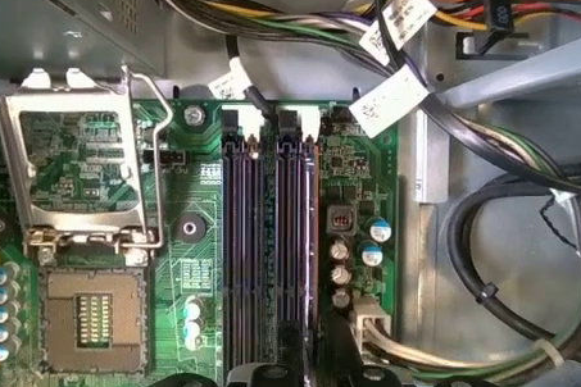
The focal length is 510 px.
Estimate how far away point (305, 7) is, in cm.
20.3
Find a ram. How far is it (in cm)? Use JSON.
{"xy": [309, 288], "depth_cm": 17.2}
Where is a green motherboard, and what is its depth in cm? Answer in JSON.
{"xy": [189, 253], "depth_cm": 19.8}
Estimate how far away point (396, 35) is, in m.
0.167
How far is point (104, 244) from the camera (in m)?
0.195
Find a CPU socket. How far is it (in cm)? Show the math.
Location: (92, 324)
Edge pixels: (42, 321), (145, 321)
Apparent span = 145 - 42 = 103 px
Actual span ≈ 4.0 cm
Depth = focal length * actual span / apparent span = 510 * 4.0 / 103 = 19.8 cm
